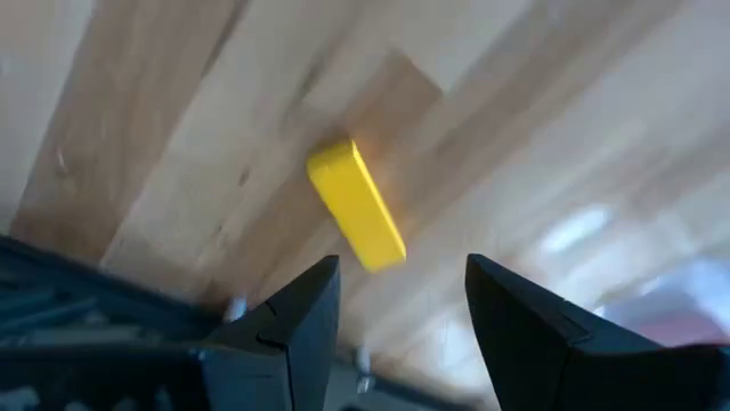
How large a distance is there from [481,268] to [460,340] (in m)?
0.23

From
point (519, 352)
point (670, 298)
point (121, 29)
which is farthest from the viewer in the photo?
point (670, 298)

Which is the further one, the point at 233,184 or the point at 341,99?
the point at 233,184

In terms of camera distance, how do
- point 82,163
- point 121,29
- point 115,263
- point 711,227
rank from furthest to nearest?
1. point 711,227
2. point 115,263
3. point 82,163
4. point 121,29

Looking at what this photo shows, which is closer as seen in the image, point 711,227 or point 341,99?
point 341,99

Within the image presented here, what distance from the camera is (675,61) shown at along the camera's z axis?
172 mm

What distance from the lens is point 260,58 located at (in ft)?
0.51

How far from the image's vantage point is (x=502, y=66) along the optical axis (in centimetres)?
16.7

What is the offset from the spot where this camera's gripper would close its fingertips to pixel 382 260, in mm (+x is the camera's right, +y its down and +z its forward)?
(-4, 13, 104)

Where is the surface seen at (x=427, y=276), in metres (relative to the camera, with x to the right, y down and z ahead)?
(0.037, 0.047, 0.247)

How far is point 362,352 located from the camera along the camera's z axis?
0.948ft

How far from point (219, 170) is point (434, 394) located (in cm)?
28.3

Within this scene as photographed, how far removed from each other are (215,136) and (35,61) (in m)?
0.07

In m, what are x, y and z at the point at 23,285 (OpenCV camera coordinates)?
(-0.182, 0.042, 0.191)

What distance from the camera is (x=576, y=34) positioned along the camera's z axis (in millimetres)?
161

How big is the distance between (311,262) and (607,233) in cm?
19.1

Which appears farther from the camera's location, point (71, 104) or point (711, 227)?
point (711, 227)

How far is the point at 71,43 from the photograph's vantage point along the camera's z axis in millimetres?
145

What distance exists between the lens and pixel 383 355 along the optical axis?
0.979ft

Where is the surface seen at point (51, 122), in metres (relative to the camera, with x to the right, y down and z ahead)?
(-0.142, -0.037, 0.162)

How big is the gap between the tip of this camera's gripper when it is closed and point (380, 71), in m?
0.10

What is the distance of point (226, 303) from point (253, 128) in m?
0.13

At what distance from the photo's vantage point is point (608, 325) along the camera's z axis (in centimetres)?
6.6

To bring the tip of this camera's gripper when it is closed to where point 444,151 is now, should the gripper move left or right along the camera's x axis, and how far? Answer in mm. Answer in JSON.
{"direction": "right", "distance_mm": 27}

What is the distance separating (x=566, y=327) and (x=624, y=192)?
19.5cm

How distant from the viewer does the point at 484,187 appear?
0.21 metres

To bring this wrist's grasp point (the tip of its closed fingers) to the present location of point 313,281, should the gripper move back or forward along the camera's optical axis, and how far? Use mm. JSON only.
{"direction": "back", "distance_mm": 24}
